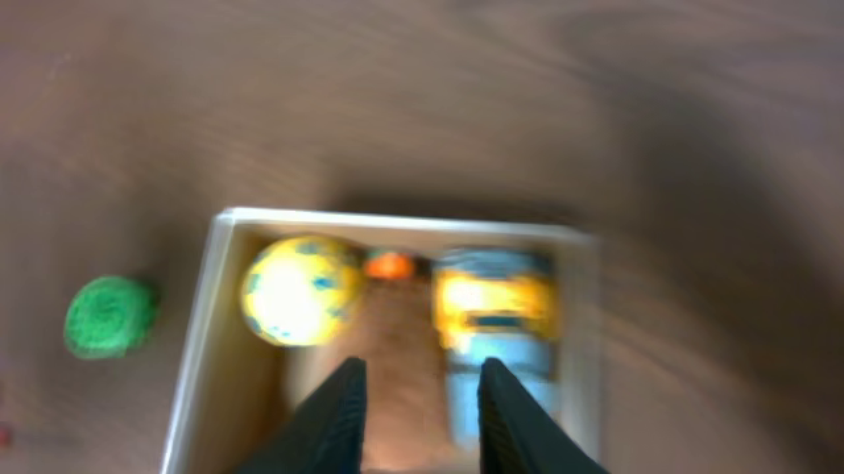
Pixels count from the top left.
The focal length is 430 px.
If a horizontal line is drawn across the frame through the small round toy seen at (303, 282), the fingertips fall below it.
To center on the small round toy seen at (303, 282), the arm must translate left.
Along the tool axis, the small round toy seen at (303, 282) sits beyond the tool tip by 0.123 meters.
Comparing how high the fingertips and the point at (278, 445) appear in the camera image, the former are higher.
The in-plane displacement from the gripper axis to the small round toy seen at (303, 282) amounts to 0.061 meters to the left and 0.045 meters down.
